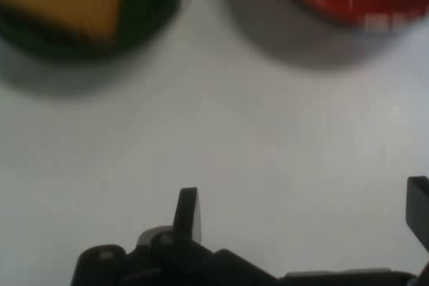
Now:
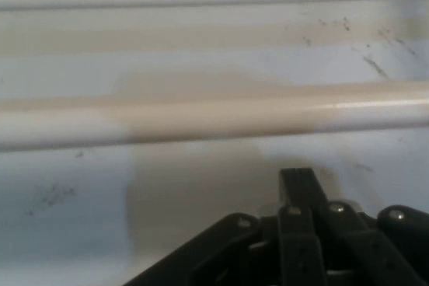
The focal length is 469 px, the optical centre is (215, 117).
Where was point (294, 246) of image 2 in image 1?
on the gripper
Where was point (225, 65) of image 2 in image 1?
out of view
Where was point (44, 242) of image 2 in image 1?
out of view
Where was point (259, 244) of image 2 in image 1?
moved
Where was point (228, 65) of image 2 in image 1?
out of view
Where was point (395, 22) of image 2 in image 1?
out of view
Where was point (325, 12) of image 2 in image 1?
out of view
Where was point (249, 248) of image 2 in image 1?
moved
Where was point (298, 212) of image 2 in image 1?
on the gripper
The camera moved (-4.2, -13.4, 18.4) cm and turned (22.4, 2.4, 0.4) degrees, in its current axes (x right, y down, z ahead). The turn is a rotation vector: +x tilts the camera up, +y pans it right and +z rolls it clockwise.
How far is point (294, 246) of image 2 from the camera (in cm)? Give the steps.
Same point in image 1: it moves with the camera, so can't triangulate
Depth ≈ 11.2 cm
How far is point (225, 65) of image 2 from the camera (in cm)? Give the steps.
Same point in image 1: out of view, so can't triangulate
Depth ≈ 33.9 cm
